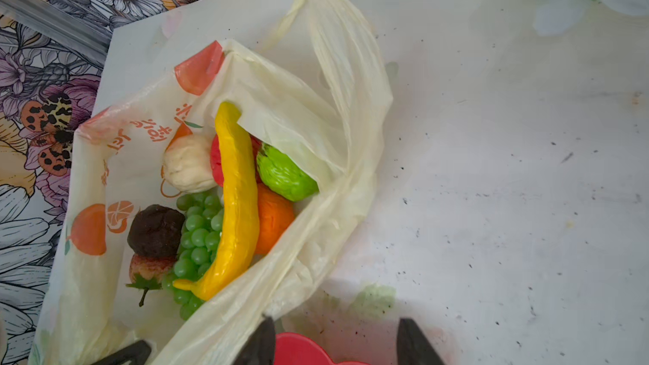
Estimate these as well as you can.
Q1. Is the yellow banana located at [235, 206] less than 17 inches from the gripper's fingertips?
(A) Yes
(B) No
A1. A

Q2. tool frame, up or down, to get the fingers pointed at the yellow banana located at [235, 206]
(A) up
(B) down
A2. B

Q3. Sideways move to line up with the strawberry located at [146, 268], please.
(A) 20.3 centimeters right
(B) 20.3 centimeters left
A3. B

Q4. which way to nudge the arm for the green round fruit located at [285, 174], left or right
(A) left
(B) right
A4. A

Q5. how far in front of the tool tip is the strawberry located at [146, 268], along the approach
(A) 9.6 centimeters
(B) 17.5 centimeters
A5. B

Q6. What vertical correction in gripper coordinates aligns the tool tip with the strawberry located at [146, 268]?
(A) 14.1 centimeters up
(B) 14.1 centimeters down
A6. B

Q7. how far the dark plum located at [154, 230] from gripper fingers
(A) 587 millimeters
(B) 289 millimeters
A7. B

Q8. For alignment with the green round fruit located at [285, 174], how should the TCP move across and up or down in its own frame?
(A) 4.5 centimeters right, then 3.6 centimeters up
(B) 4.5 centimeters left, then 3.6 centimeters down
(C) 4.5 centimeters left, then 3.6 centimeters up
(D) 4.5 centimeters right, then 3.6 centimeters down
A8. B

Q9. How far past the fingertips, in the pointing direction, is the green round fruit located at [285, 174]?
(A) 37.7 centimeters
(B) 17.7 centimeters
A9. B

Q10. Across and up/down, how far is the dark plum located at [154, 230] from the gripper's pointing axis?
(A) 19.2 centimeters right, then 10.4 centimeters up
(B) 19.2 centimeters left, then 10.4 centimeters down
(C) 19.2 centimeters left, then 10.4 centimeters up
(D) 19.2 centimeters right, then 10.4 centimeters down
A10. B

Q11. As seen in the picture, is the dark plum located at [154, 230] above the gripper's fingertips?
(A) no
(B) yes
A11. B

